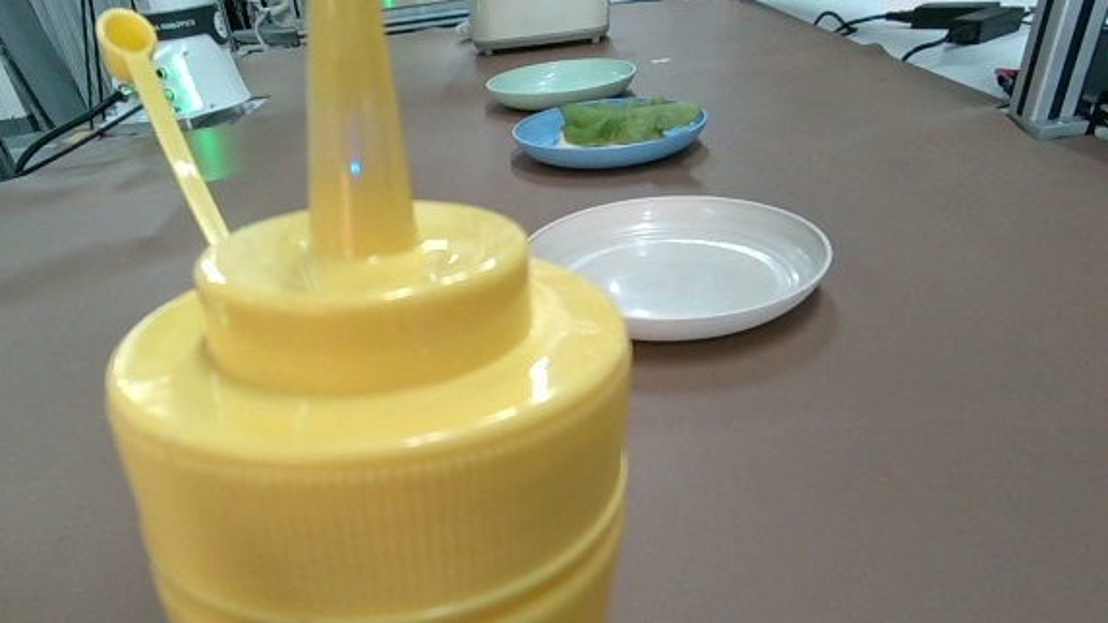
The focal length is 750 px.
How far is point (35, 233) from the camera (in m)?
0.755
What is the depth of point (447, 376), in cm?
7.4
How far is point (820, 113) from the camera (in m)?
0.794
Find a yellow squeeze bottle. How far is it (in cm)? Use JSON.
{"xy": [366, 426], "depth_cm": 6.8}
